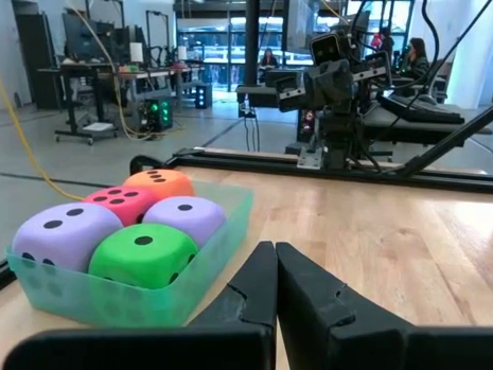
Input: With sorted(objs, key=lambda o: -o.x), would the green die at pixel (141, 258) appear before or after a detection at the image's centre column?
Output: after
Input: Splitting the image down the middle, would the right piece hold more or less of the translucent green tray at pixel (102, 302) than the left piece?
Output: less
